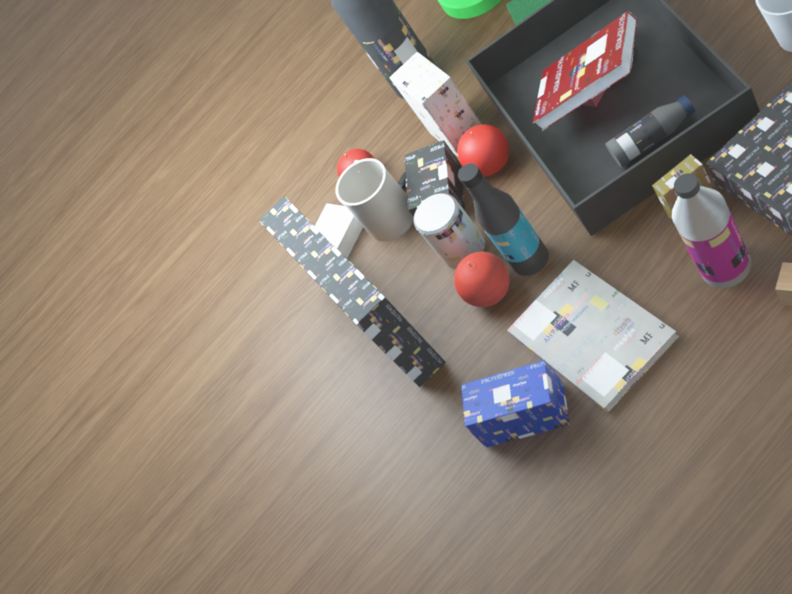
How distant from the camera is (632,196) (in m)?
1.748

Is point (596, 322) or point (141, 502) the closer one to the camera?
point (596, 322)

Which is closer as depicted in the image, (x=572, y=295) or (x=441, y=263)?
(x=572, y=295)

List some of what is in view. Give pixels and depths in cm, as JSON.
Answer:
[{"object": "box", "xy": [339, 227], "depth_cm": 198.1}]

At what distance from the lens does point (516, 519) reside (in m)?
1.597

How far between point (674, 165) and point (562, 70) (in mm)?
258

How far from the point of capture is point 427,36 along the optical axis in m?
2.177

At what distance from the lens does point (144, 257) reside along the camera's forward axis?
223.4 cm

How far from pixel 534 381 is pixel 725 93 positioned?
554 millimetres

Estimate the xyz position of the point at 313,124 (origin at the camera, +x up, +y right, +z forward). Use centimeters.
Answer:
(31.8, -15.2, 220.0)

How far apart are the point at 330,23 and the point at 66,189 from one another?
0.648 metres

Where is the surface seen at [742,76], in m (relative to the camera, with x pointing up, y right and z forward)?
(0.333, 0.522, 1.796)

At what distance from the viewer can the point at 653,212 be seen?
1746mm

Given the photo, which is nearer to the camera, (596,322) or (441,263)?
(596,322)

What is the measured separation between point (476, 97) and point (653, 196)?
41.6 centimetres

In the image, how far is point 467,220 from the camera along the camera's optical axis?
1810mm

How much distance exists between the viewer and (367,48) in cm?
201.5

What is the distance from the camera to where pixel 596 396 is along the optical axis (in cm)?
161.7
